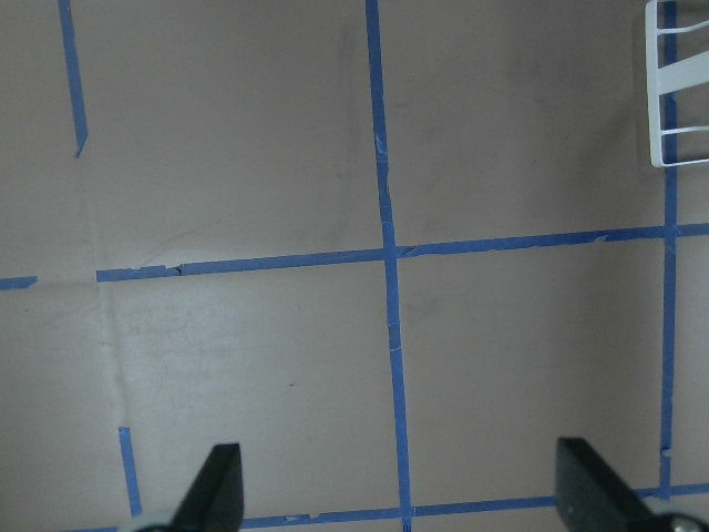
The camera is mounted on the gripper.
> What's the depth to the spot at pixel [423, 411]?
The spot at pixel [423, 411] lies at roughly 45.7 cm from the camera.
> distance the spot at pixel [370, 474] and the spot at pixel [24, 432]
The Euclidean distance from the spot at pixel [370, 474] to the spot at pixel [24, 432] measures 31.2 cm.
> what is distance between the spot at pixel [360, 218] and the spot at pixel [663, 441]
The real-world distance between the spot at pixel [360, 218] and the spot at pixel [663, 441] is approximately 33.8 cm.
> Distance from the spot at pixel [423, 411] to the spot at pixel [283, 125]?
The estimated distance from the spot at pixel [423, 411] to the spot at pixel [283, 125] is 27.4 cm.
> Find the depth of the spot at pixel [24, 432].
The spot at pixel [24, 432] appears at a camera distance of 45.9 cm.
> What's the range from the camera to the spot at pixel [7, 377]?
Looking through the camera, the spot at pixel [7, 377] is about 45.1 cm away.
